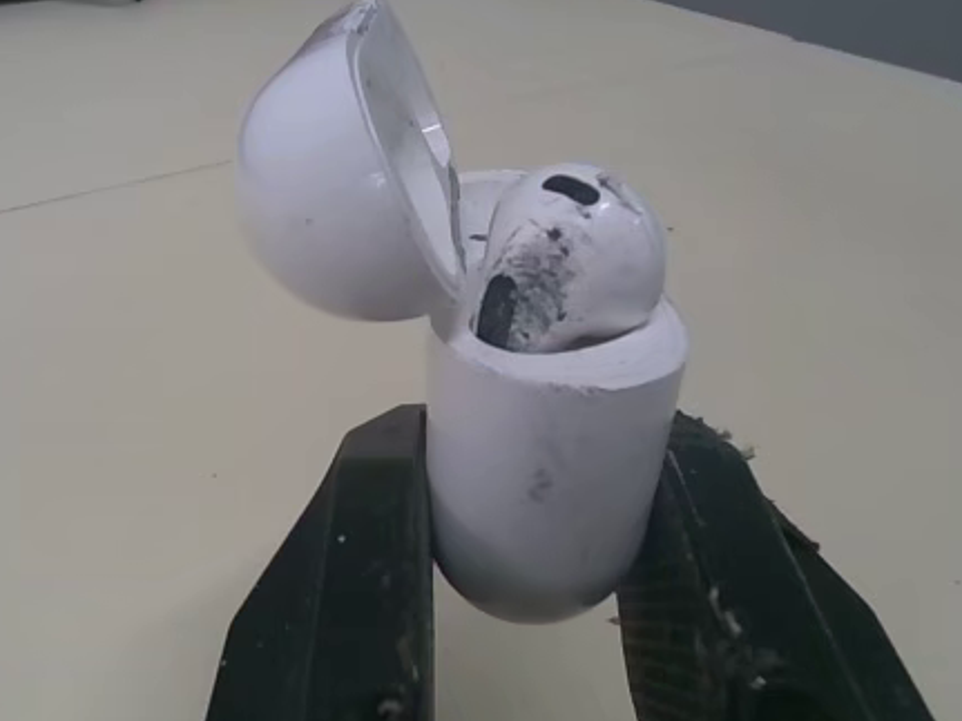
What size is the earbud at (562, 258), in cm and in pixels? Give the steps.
Physical size ~ 1.4 cm
Endpoints: (485, 258), (664, 258)
Size in the image = 664 - 485 = 179 px
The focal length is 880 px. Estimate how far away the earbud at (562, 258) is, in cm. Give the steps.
Distance from the camera = focal length * physical size / size in the image = 880 * 1.4 / 179 = 6.9 cm
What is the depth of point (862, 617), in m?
0.064
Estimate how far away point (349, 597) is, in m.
0.063
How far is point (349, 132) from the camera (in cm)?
6.5
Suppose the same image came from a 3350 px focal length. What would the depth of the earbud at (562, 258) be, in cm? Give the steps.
Distance from the camera = focal length * physical size / size in the image = 3350 * 1.4 / 179 = 26.2 cm
